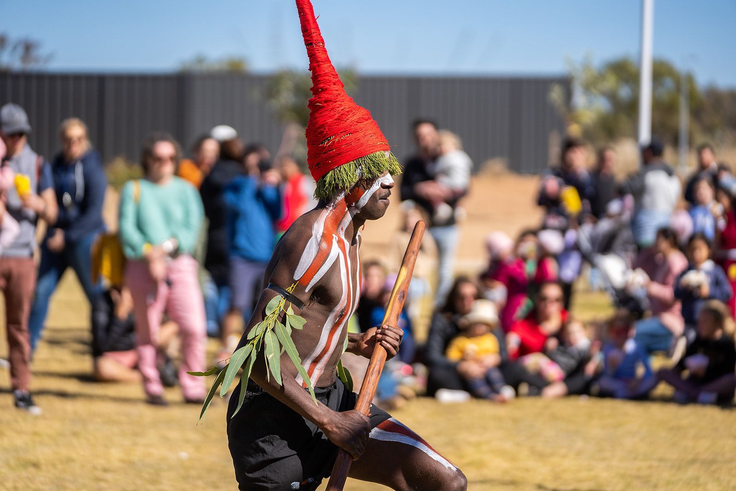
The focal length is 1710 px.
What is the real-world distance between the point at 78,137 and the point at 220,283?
3082mm

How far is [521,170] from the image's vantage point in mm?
61469

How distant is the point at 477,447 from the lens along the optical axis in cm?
1149

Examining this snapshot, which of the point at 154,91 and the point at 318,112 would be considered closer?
the point at 318,112

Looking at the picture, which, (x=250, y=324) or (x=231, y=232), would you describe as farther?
(x=231, y=232)

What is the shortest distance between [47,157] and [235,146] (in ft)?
121

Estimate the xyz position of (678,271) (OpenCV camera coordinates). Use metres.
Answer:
(3.09, 0.26, 16.94)

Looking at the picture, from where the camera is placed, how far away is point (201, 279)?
22.5m

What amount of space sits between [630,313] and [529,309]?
42.9 inches

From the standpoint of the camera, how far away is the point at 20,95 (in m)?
50.2

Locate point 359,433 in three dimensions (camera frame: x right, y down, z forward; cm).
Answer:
(-3, 63, 568)

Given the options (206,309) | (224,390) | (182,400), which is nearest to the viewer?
(224,390)

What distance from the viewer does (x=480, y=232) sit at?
144 feet

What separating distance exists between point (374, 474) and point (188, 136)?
165ft

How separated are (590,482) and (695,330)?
17.3ft

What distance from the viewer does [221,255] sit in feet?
55.9

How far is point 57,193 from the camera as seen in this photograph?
49.6 ft

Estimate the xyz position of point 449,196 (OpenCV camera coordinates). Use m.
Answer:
(0.87, -0.52, 18.08)

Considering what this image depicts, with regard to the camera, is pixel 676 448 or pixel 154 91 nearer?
pixel 676 448

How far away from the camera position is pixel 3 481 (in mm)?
9687

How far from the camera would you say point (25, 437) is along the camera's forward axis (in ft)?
37.5

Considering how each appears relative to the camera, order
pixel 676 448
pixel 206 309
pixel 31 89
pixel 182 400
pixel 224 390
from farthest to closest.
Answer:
pixel 31 89
pixel 206 309
pixel 182 400
pixel 676 448
pixel 224 390

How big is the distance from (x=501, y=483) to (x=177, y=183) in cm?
476
